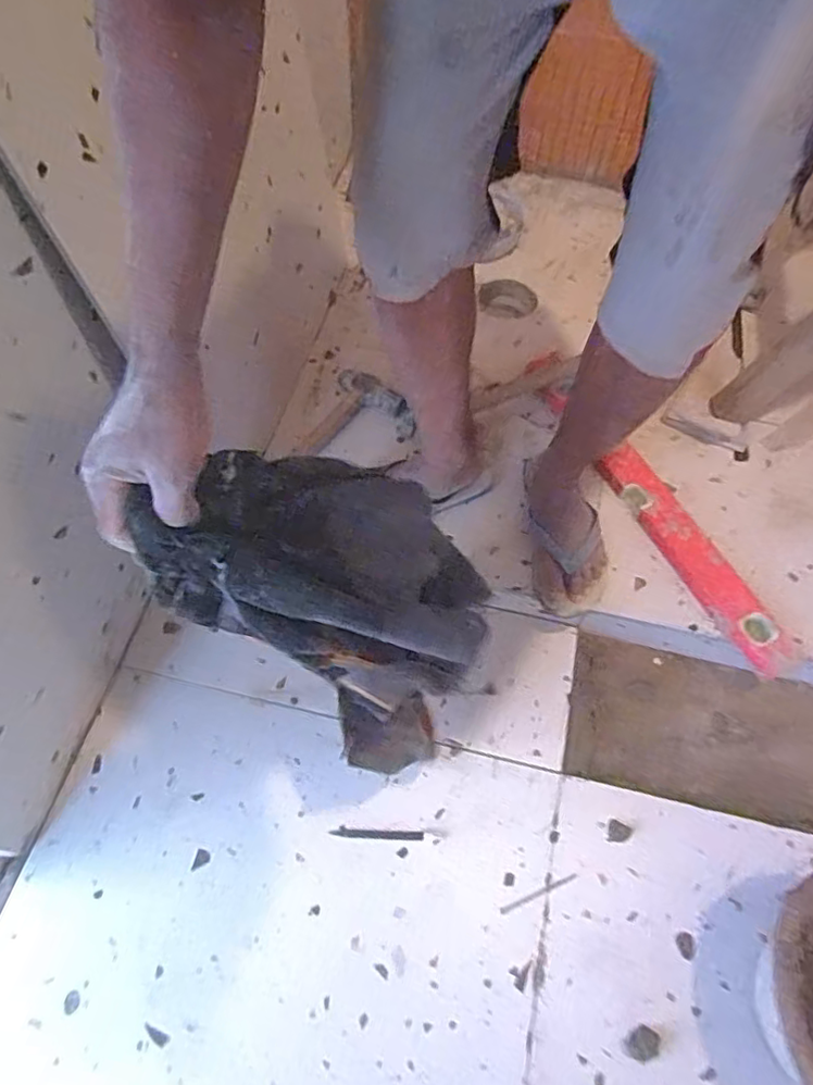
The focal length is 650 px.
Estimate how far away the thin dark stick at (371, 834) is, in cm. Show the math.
Opposite edges: (329, 832), (424, 837)
Physical size ≈ 11.3 cm
Apparent size = sqrt((424 - 329)^2 + (837 - 832)^2) = 95 px
Depth = focal length * physical size / apparent size = 650 * 11.3 / 95 = 77.3 cm
